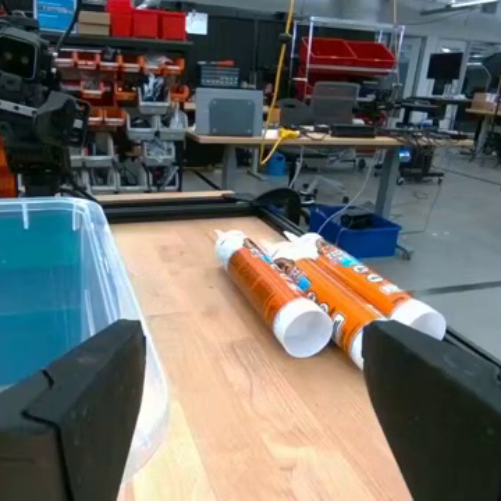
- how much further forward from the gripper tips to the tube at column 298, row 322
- roughly 258 mm
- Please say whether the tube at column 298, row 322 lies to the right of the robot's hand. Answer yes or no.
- yes
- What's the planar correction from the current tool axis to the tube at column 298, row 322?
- right: 69 mm / down: 142 mm
